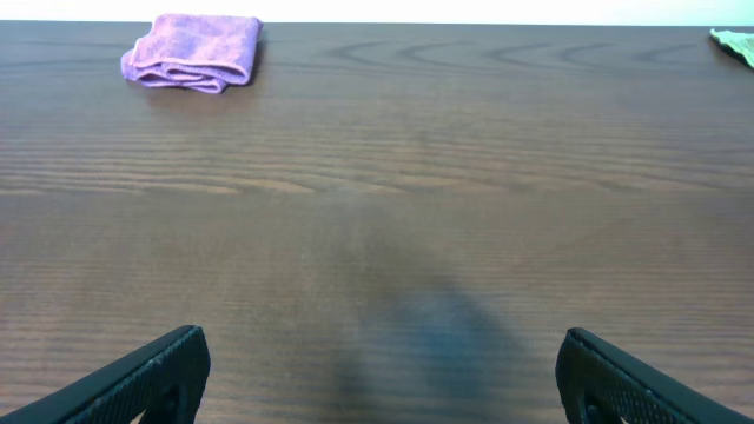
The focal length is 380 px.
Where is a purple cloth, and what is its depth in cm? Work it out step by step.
Position in the image: (194, 51)
Edge pixels: (131, 50), (254, 56)
Apparent span = √((254 − 131)² + (56 − 50)²) = 123 px
True span ≈ 12.8 cm
Distance = focal length × true span / apparent span = 380 × 12.8 / 123 = 39.5 cm
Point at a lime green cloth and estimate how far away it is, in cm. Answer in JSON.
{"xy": [734, 40], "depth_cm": 49.8}
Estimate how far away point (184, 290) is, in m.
0.248
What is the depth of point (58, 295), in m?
0.244
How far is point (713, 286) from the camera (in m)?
0.257
